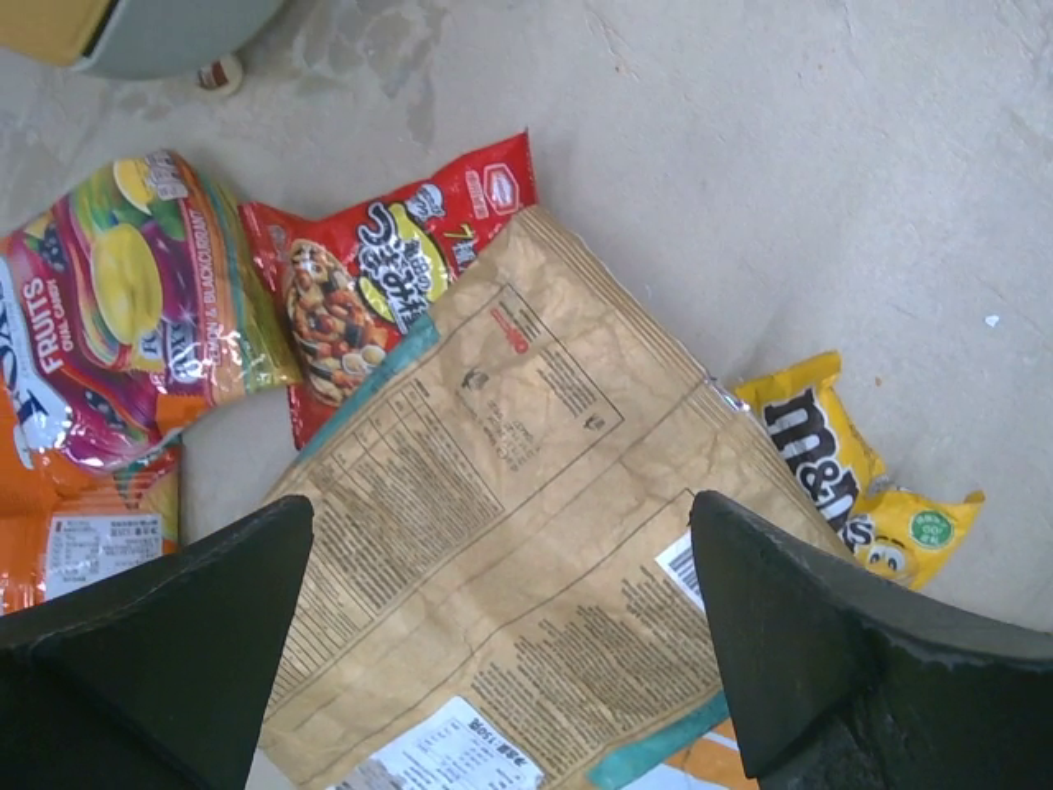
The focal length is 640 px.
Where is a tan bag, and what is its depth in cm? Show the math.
Pixel: (499, 626)
Opposite edges: (338, 418), (664, 725)
Size in pixels = sqrt((664 - 338)^2 + (725 - 418)^2) = 448 px
True size ≈ 18.8 cm
Distance from the camera = focal length * true size / size in pixels = 640 * 18.8 / 448 = 26.9 cm
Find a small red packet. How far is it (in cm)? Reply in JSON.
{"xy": [352, 275], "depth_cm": 26.7}
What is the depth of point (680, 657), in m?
0.253
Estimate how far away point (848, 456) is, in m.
0.255
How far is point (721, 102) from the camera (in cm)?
28.9
